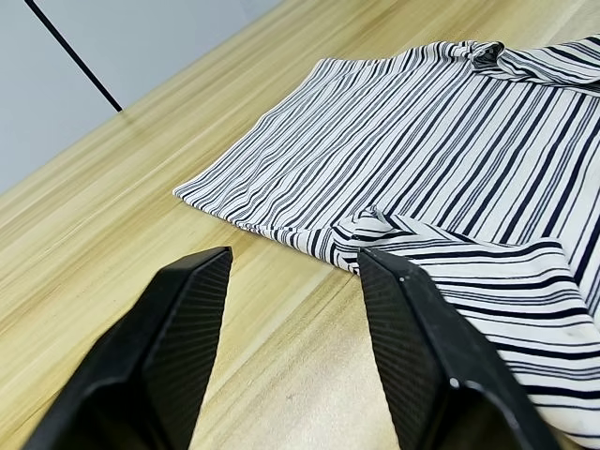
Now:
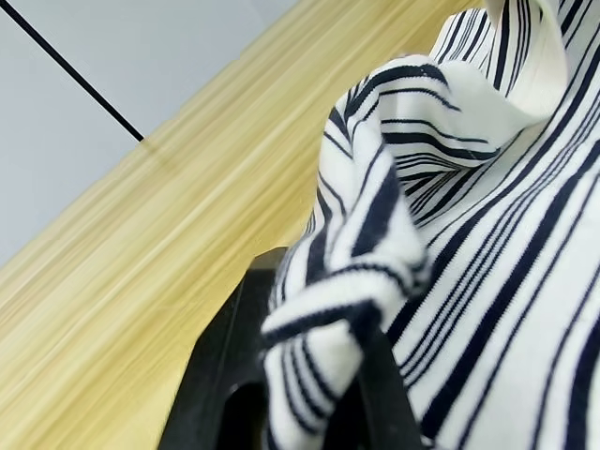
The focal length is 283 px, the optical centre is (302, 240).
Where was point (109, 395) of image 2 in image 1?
[111, 233]
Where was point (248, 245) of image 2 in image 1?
[195, 170]
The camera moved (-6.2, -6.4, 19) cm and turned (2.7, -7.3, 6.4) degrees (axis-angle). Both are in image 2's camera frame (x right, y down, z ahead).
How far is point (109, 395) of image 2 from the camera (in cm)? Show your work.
Same point in image 1: (111, 233)
Lens distortion: small
Without the rotation = (111, 233) rotated by (-2.7, 7.3, -6.4) degrees = (160, 264)
Shift in y = 264 - 395 = -131 px
Pixels from centre = 264 - 240 = 24 px
Depth = (focal length * move down - pixels from centre * move ahead) / shift = (283 * (-6.4) - 24 * 19) / (-131) = (-1811.2 - 456) / (-131) = -2267.2 / (-131) = 17.3 cm
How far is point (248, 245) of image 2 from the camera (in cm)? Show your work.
Same point in image 1: (195, 170)
Lens distortion: small
Without the rotation = (195, 170) rotated by (-2.7, 7.3, -6.4) degrees = (229, 196)
Shift in y = 196 - 245 = -49 px
Pixels from centre = 196 - 240 = -44 px
Depth = (focal length * move down - pixels from centre * move ahead) / shift = (283 * (-6.4) - (-44) * 19) / (-49) = (-1811.2 - (-836)) / (-49) = -975.2 / (-49) = 19.9 cm
